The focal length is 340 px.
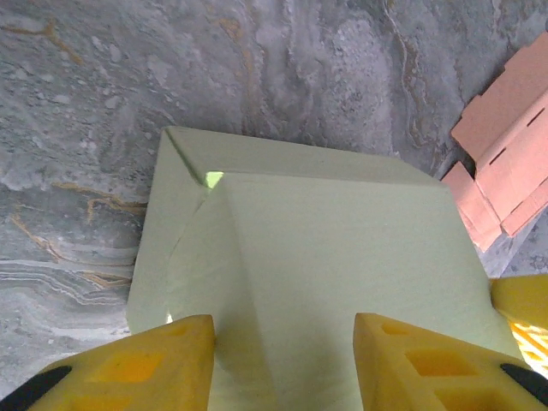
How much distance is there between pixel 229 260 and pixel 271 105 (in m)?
0.095

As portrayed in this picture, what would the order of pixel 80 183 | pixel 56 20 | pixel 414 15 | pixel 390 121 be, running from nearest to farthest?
pixel 56 20
pixel 80 183
pixel 414 15
pixel 390 121

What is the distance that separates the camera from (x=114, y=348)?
0.231 feet

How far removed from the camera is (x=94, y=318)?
0.163 m

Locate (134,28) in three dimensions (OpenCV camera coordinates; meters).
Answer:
(-0.050, -0.062, 0.116)

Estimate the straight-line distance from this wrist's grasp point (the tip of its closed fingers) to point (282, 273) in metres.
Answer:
0.016

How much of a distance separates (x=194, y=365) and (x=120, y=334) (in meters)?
0.125

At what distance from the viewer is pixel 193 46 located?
0.427ft

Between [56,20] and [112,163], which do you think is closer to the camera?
[56,20]

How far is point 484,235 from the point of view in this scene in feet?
1.355

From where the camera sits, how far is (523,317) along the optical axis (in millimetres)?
148

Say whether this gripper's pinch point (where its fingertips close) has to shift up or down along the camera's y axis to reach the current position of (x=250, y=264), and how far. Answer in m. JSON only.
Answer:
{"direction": "up", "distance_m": 0.020}

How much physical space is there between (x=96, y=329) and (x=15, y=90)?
11.5cm

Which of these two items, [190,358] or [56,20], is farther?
[56,20]

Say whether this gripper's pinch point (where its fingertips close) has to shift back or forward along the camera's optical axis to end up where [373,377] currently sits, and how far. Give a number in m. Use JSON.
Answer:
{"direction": "back", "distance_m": 0.018}

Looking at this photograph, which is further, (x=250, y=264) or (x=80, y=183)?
(x=80, y=183)

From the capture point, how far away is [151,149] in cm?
14.0

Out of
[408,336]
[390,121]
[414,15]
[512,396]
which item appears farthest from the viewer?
[390,121]

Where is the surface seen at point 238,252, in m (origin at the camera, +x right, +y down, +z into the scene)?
(-0.011, 0.012, 0.089)

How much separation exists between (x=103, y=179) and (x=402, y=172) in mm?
139

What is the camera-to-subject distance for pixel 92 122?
0.123 metres

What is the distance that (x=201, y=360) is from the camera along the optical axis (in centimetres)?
7.9

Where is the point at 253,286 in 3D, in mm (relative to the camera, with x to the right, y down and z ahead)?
(-6, 21, 87)

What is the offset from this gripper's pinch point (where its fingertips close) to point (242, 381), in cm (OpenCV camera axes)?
(-1.0, 1.0, -0.6)

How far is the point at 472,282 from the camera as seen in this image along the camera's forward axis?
0.155m

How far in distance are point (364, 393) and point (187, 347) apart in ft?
0.149

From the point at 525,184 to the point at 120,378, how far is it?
0.447 metres
